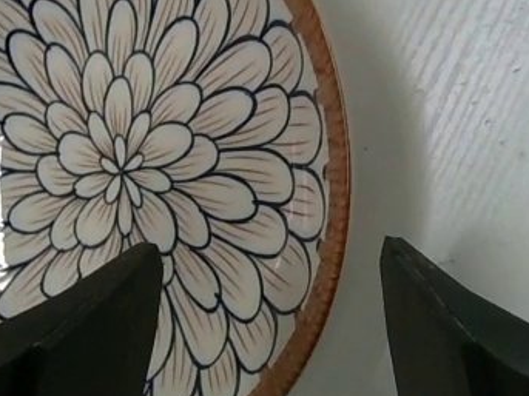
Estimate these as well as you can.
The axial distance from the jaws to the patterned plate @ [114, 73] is 0.092 m.
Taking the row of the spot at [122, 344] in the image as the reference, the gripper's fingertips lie above it.
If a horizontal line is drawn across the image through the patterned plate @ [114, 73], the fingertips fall below it.
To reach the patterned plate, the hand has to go left.
